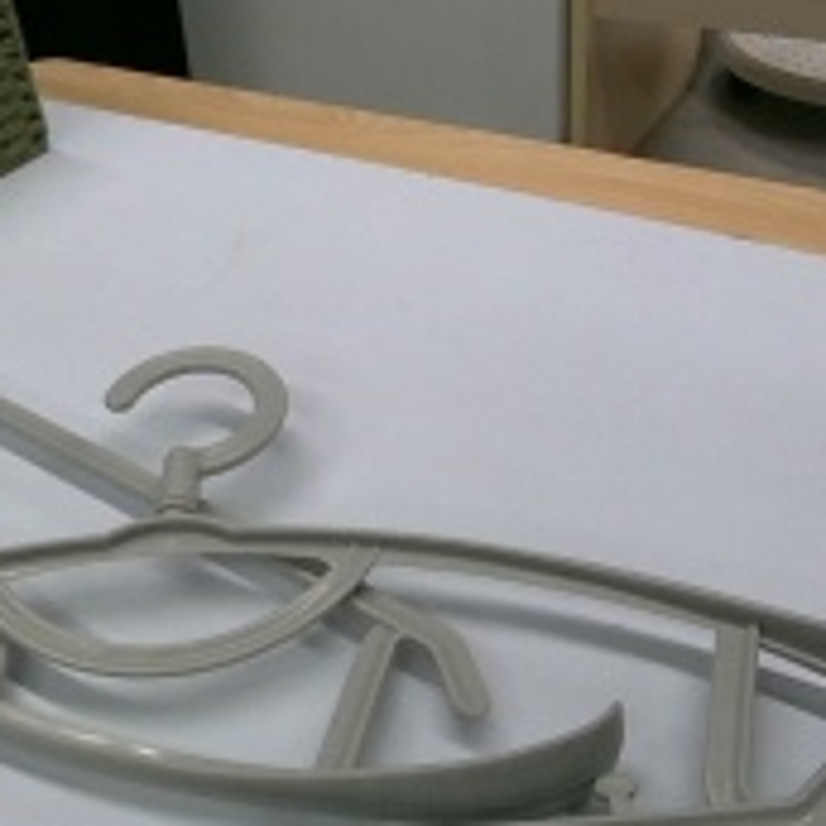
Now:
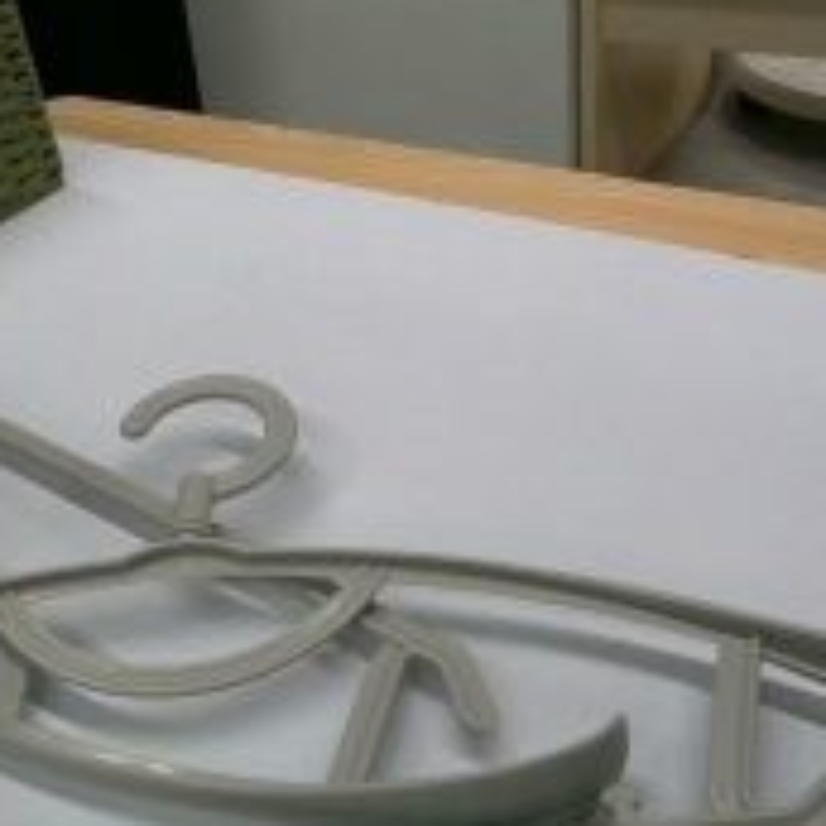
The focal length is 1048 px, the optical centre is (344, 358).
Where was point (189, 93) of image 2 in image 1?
[177, 59]
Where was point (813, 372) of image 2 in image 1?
[811, 356]
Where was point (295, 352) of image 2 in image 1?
[284, 326]
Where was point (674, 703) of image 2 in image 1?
[671, 691]
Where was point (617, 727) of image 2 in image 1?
[612, 716]
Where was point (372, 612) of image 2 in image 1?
[362, 593]
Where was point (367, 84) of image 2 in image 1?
[355, 54]
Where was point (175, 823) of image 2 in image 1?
[159, 806]
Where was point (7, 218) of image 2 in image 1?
out of view
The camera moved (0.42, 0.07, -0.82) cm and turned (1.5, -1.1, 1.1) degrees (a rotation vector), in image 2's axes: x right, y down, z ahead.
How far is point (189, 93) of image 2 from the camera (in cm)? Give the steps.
In image 1: (177, 59)
Lens distortion: small
Without the rotation = (177, 59) rotated by (-1.5, 1.1, -1.1) degrees = (193, 92)
Disparity in x = 193 - 189 = 4 px, too small to triangulate
Depth by eye ≈ 167.5 cm
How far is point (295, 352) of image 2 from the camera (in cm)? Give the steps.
In image 1: (284, 326)
Lens distortion: small
Without the rotation = (284, 326) rotated by (-1.5, 1.1, -1.1) degrees = (304, 354)
Disparity in x = 304 - 295 = 9 px, too small to triangulate
Depth by eye ≈ 43.5 cm
